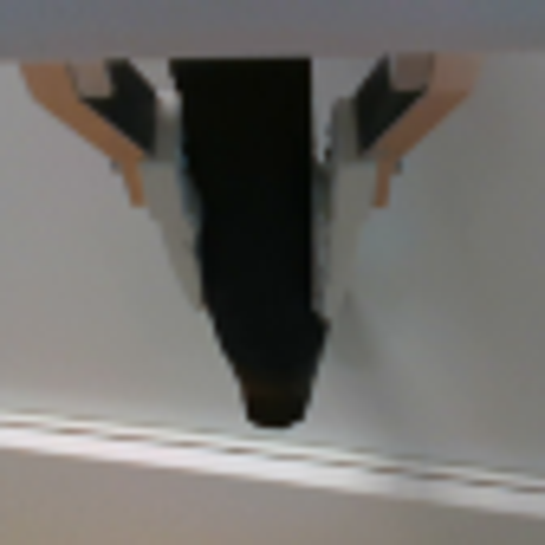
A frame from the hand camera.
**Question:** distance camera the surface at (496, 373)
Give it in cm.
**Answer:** 28.3

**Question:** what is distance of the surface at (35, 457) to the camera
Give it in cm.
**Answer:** 33.7

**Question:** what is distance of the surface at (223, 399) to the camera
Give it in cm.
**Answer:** 31.1

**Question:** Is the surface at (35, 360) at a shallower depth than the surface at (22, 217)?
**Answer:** no

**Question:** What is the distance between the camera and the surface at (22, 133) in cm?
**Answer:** 24.7

